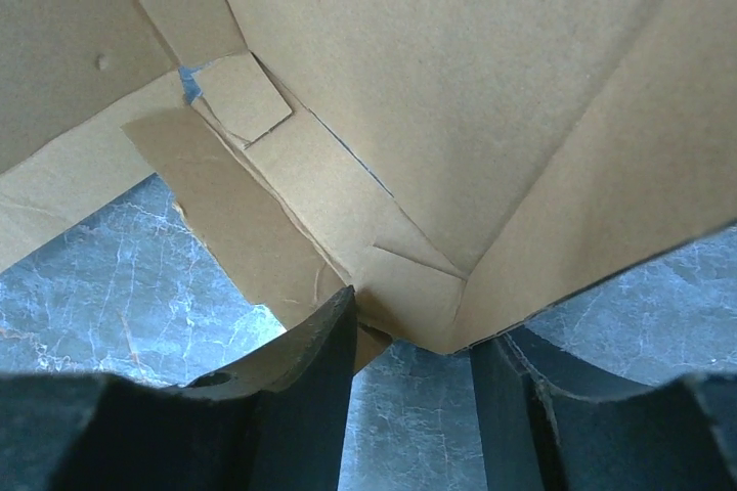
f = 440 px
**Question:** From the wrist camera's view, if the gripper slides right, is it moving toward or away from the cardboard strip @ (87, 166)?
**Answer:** away from

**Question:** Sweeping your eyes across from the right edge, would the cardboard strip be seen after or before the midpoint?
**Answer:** after

